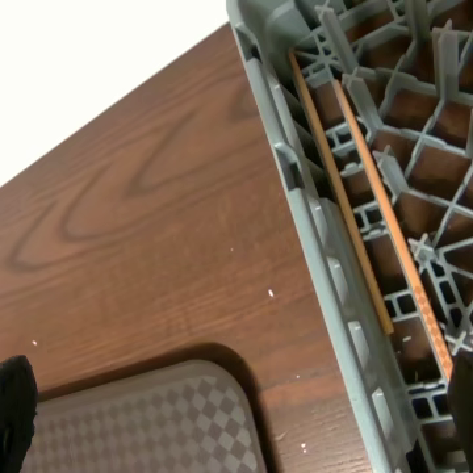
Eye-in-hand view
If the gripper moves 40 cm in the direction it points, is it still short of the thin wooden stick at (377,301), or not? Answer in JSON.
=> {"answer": false}
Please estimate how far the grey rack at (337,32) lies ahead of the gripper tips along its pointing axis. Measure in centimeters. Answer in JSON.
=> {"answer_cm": 24.4}
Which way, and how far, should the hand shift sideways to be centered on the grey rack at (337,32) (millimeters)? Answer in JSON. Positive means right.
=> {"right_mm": 68}
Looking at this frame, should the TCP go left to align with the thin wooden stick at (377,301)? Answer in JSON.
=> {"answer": false}
